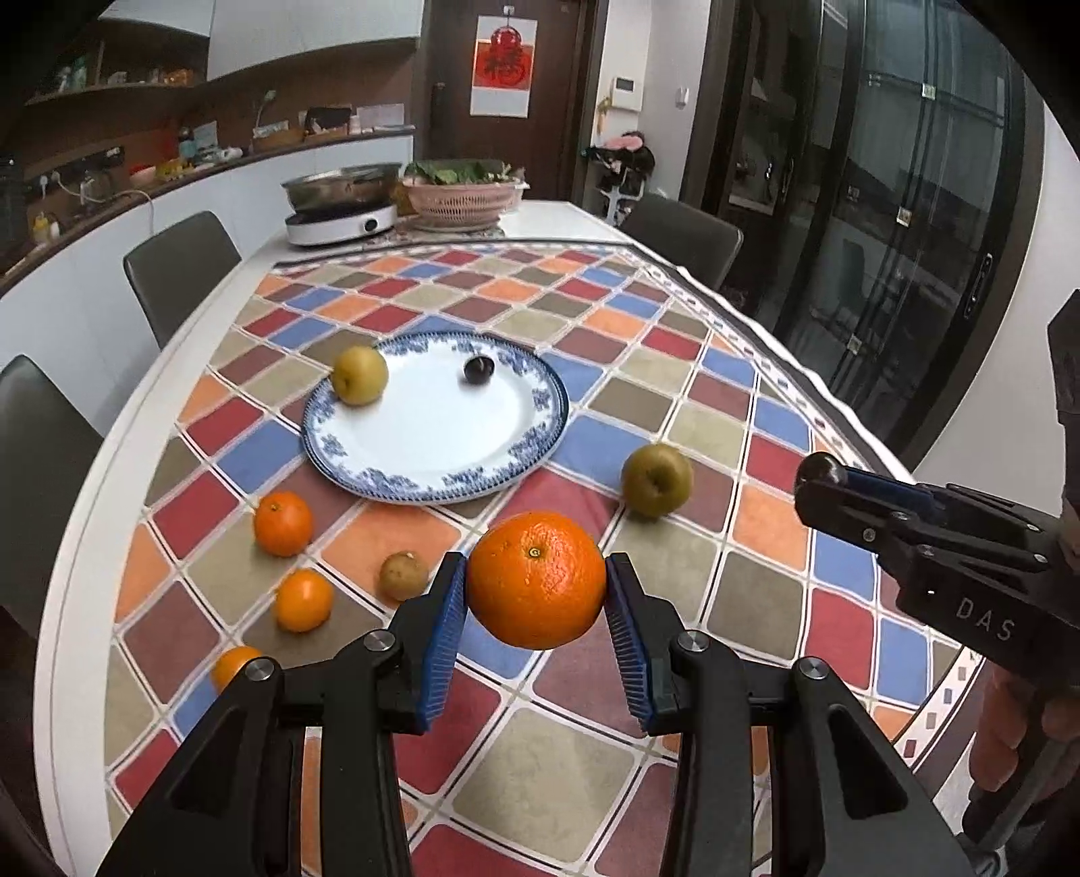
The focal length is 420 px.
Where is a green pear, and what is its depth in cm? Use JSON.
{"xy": [657, 479], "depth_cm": 25.5}
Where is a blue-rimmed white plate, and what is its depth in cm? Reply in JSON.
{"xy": [433, 466], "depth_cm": 28.7}
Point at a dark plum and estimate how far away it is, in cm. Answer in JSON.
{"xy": [478, 370], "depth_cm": 35.0}
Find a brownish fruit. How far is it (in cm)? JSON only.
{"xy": [403, 575], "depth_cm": 20.6}
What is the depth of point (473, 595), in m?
0.103
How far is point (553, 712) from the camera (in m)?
0.181
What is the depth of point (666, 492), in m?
0.253
